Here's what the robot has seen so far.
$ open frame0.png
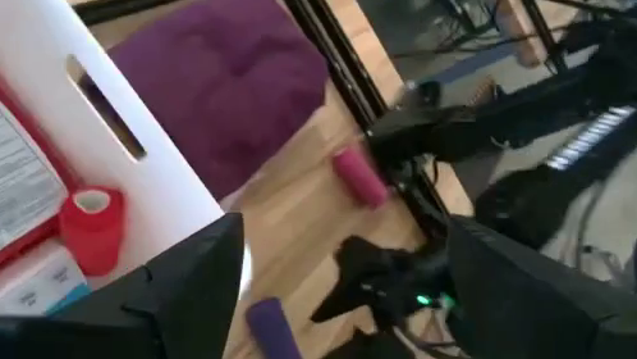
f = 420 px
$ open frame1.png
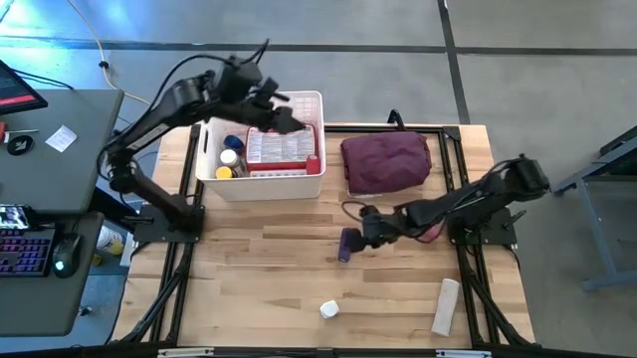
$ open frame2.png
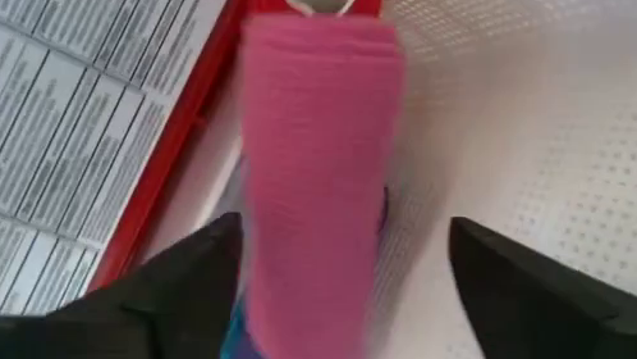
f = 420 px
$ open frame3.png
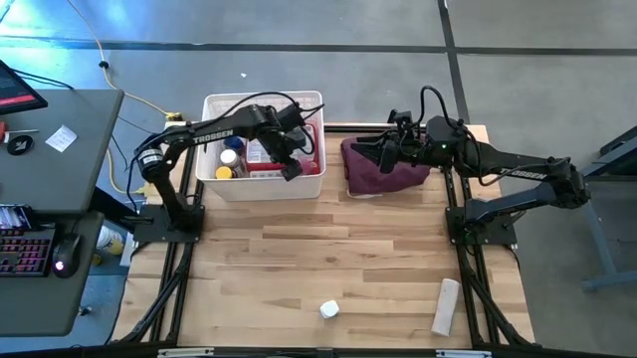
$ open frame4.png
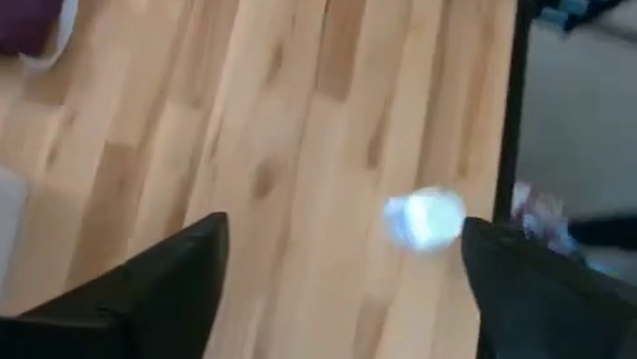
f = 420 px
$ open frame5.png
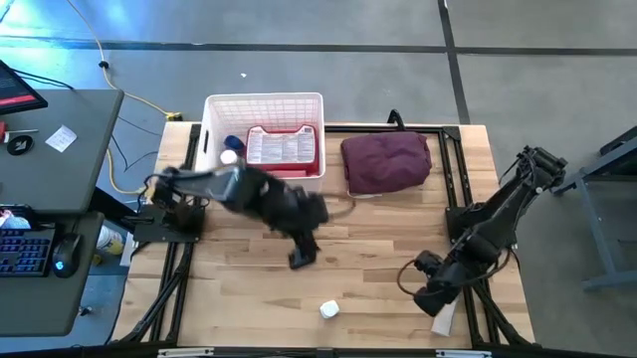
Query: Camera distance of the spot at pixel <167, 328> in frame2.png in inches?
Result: 2.5 in.
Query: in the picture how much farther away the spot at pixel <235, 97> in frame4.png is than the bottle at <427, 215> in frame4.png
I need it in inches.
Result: 2.2 in.
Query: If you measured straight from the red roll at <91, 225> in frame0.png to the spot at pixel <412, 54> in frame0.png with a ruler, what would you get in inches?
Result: 84.6 in.
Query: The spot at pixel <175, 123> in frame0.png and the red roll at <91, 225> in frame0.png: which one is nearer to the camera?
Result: The red roll at <91, 225> in frame0.png.
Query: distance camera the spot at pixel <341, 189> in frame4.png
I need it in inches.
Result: 16.9 in.
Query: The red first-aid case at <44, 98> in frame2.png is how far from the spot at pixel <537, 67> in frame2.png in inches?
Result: 6.2 in.
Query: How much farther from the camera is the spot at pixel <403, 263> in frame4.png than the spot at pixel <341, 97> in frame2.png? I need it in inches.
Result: 12.9 in.
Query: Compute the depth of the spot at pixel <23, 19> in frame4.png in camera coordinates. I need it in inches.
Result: 13.7 in.
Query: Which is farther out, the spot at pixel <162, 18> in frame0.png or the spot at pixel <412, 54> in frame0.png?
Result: The spot at pixel <412, 54> in frame0.png.
